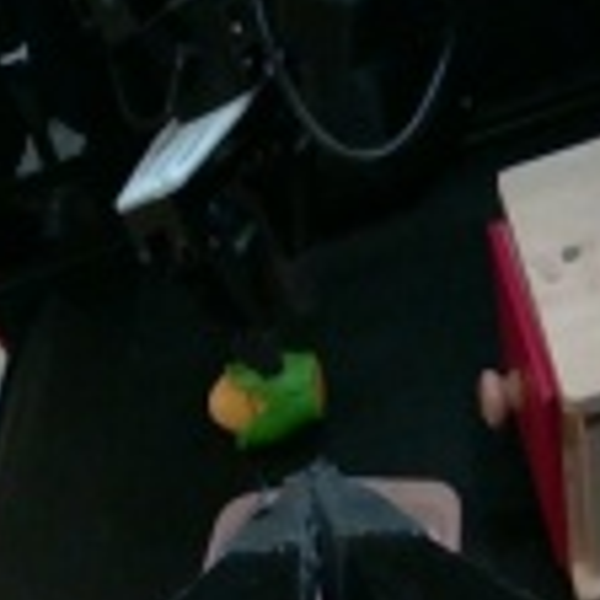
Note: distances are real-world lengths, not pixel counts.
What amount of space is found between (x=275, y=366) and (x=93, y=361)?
219 millimetres

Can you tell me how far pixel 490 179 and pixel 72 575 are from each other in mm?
406

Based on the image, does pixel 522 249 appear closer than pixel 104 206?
Yes

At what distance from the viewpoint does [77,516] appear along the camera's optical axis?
1.856 feet

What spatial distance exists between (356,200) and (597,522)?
1.158 ft

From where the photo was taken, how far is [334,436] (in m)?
0.546

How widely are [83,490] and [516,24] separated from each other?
1.756 feet

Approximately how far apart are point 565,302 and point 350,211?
0.330m

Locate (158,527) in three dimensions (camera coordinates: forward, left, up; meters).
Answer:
(0.537, 0.092, -0.111)

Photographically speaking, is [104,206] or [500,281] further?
[104,206]

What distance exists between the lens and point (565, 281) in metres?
0.407

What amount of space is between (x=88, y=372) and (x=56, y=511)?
0.124m

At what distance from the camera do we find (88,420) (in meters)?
0.636

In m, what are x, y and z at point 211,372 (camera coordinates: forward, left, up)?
(0.634, 0.067, -0.041)

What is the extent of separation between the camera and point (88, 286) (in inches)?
30.50

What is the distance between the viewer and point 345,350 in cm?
60.4

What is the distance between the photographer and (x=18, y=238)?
0.922m

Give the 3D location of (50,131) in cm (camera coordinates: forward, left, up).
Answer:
(88.0, 25.8, 13.0)

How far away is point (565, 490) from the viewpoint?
1.318 ft

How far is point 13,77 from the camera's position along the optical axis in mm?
846
